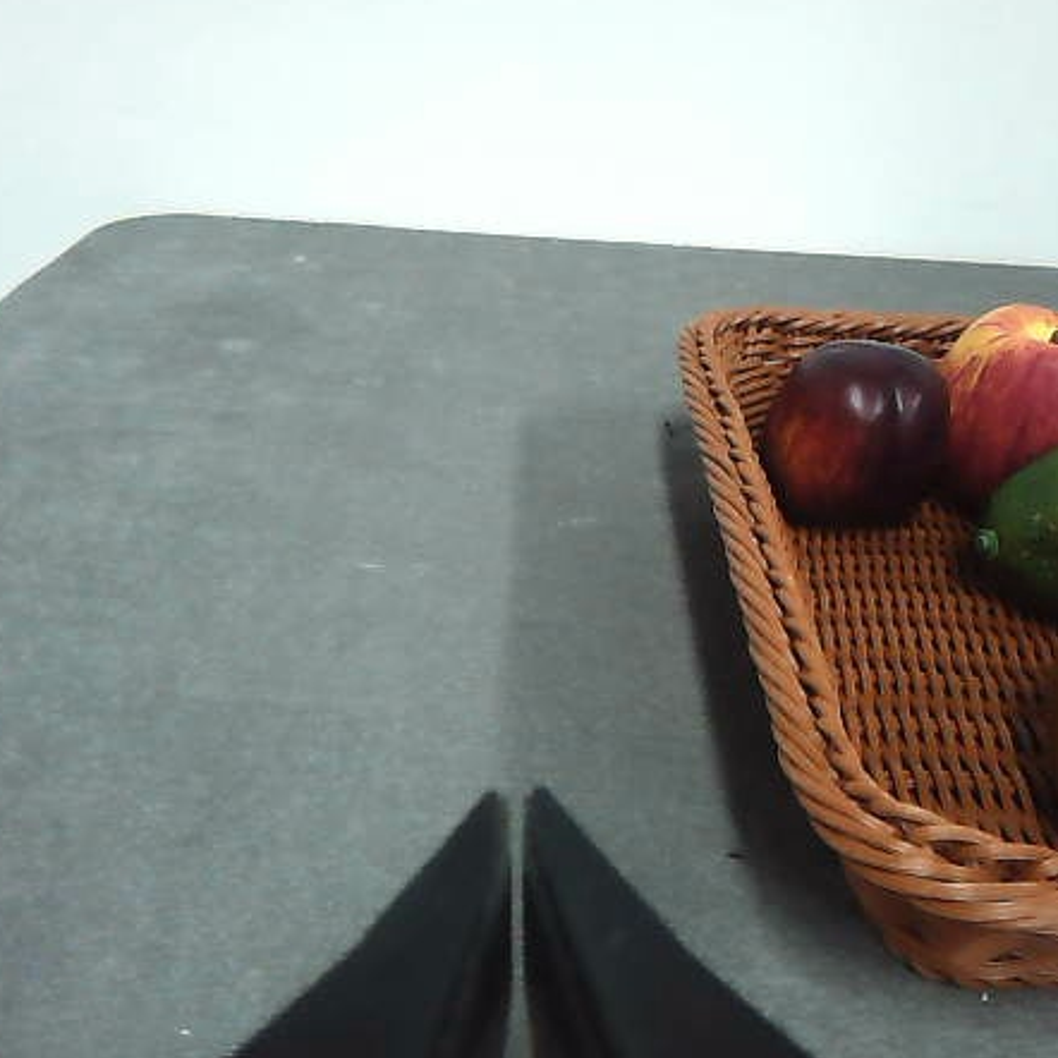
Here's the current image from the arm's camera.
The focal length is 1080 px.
Q: Would a ruler show the dark purple fruit as wider than 30 millimetres?
A: Yes B: No
A: A: Yes
Q: Estimate how far from the lens the red apple is.
A: 357 millimetres B: 758 millimetres
A: A: 357 millimetres
Q: Of the dark purple fruit and the wicker basket, which is a longer way from the camera?
A: the wicker basket B: the dark purple fruit
A: B: the dark purple fruit
